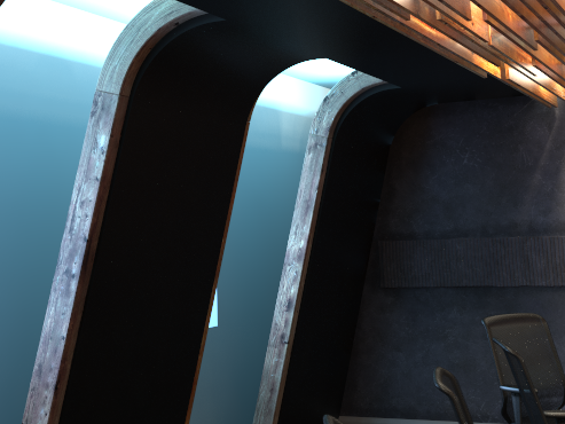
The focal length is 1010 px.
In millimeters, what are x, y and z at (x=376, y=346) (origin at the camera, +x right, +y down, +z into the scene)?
(918, 1285, 10443)

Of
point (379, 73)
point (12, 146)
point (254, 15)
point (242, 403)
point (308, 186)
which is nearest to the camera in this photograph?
point (254, 15)

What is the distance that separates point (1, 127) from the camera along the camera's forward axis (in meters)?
6.70

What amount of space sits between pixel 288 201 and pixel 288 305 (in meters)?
2.14

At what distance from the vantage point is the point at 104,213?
6.03 meters

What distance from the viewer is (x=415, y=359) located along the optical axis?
1028 cm

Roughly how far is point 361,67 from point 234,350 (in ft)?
10.9

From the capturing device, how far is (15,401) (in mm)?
6830

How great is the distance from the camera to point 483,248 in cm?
998

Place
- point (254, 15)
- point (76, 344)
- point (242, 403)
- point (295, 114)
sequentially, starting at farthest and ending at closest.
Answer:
point (295, 114)
point (242, 403)
point (76, 344)
point (254, 15)

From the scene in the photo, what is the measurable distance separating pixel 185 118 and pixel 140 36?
34.5 inches

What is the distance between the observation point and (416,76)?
26.6 feet

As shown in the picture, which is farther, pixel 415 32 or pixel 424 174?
pixel 424 174

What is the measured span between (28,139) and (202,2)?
2245 millimetres

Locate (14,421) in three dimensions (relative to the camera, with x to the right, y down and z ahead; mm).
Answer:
(-1731, 1318, 6821)

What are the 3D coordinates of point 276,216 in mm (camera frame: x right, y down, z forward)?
(-61, 31, 10680)

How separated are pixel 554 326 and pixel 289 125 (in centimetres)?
337

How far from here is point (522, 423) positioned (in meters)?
6.93

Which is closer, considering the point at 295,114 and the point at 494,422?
the point at 494,422

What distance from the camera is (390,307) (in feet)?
34.1

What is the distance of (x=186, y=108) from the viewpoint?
6.54 metres

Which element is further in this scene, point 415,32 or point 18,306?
point 18,306

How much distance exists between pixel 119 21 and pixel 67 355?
3.05 meters
